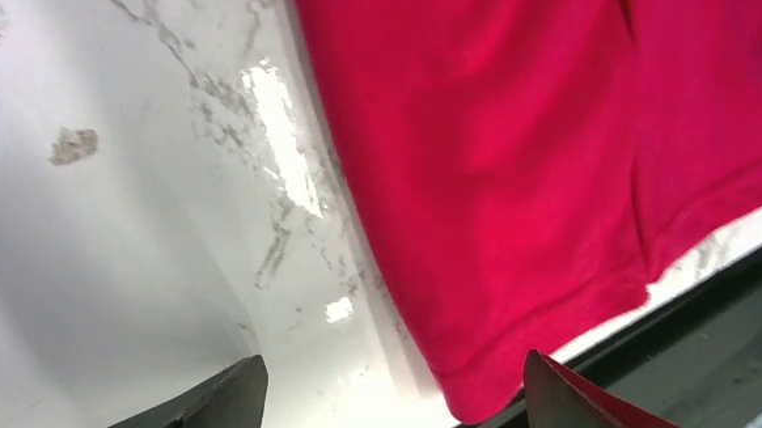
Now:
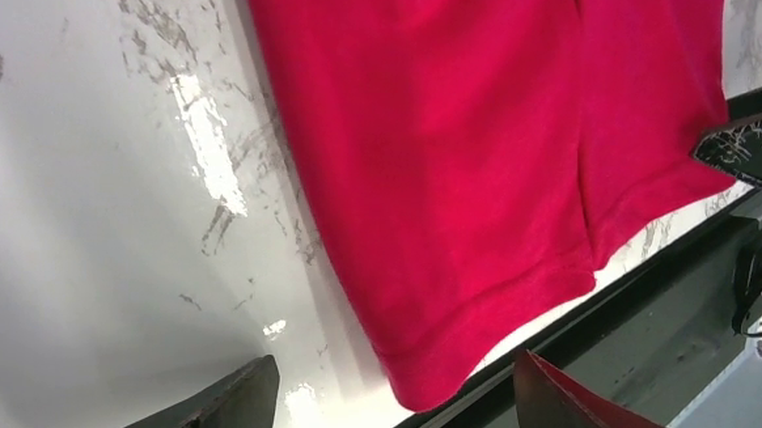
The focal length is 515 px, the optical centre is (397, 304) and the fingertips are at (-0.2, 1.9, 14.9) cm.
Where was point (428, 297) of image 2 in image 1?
[478, 317]
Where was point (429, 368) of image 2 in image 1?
[480, 383]
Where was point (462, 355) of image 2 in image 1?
[511, 370]
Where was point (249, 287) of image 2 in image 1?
[297, 315]
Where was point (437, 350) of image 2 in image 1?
[488, 366]
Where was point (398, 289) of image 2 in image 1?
[449, 312]
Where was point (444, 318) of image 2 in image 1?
[494, 336]
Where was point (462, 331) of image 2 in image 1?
[512, 348]
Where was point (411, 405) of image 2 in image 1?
[463, 418]
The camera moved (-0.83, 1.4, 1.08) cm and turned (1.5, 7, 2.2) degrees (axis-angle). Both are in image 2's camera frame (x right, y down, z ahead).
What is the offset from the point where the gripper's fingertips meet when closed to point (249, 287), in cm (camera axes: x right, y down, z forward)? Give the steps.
Same point in image 1: (297, 315)
Lens distortion: small
Without the rotation = (297, 315) rotated by (-1.5, -7, -2.2) degrees = (230, 334)
Shift in y = 334 - 287 = 47 px
Pixels from centre = 334 - 304 = 30 px
Depth = (focal length · move down - pixels from centre · move ahead) / shift = (515 · 1.4 - 30 · 1.08) / 47 = (721 - 32.4) / 47 = 688.6 / 47 = 14.7 cm
Right of the camera = (x - centre x) · depth / focal length = (249 - 397) · 14.7 / 515 = -4.2 cm
Down from the camera = (y - centre y) · depth / focal length = (287 - 304) · 14.7 / 515 = -0.5 cm
Offset = (right, down, depth) - fingertips = (-4.2, -0.5, 14.7) - (-0.2, 1.9, 14.9) = (-4.0, -2.4, -0.2) cm
Would the fingertips close on that exact spot? no
